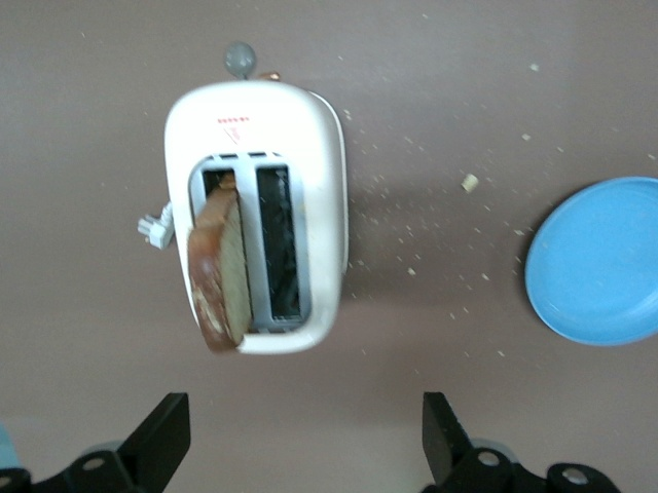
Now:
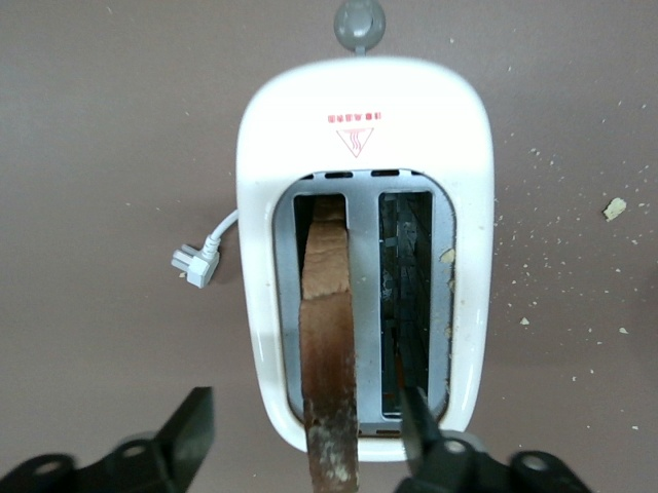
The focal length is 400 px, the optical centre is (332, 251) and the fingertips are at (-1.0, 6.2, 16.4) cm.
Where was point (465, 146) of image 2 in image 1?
[304, 136]
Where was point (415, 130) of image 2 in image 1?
[271, 127]
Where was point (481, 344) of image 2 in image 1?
[330, 267]
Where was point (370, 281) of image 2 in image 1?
[254, 226]
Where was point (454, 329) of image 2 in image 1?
[309, 256]
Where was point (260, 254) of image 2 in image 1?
[183, 209]
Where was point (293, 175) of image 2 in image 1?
[199, 156]
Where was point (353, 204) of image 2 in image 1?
[240, 175]
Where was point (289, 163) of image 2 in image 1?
[196, 148]
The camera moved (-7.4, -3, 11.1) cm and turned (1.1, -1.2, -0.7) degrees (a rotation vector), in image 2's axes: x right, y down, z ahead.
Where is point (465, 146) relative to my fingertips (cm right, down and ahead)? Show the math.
Match in image 1: (304, 136)
Lens distortion: small
Corrected for the turn = (304, 136) rotated by (-1.1, 1.2, 0.7) degrees = (314, 144)
Parallax in x = 314 - 465 = -151 px
Pixels from centre = 314 - 332 = -18 px
Depth = (focal length * move right - pixels from centre * move ahead) / parallax = (400 * (-7.4) - (-18) * 11.1) / (-151) = (-2960 - (-199.8)) / (-151) = -2760.2 / (-151) = 18.3 cm
Right of the camera = (x - centre x) * depth / focal length = (465 - 332) * 18.3 / 400 = 6.1 cm
Down from the camera = (y - centre y) * depth / focal length = (146 - 251) * 18.3 / 400 = -4.8 cm
From the fingertips = (right, down, depth) - fingertips = (6.1, -4.8, 18.3) - (-1.0, 6.2, 16.4) = (7.1, -11.0, 1.9) cm
Between the fingers? no
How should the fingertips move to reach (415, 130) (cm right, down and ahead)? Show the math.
Match in image 1: (271, 127)
Lens distortion: small
Corrected for the turn = (271, 127) rotated by (-1.1, 1.2, 0.7) degrees = (281, 135)
Parallax in x = 281 - 415 = -134 px
Pixels from centre = 281 - 332 = -51 px
Depth = (focal length * move right - pixels from centre * move ahead) / parallax = (400 * (-7.4) - (-51) * 11.1) / (-134) = (-2960 - (-566.1)) / (-134) = -2393.9 / (-134) = 17.9 cm
Right of the camera = (x - centre x) * depth / focal length = (415 - 332) * 17.9 / 400 = 3.7 cm
Down from the camera = (y - centre y) * depth / focal length = (130 - 251) * 17.9 / 400 = -5.4 cm
From the fingertips = (right, down, depth) - fingertips = (3.7, -5.4, 17.9) - (-1.0, 6.2, 16.4) = (4.7, -11.6, 1.5) cm
Between the fingers? no
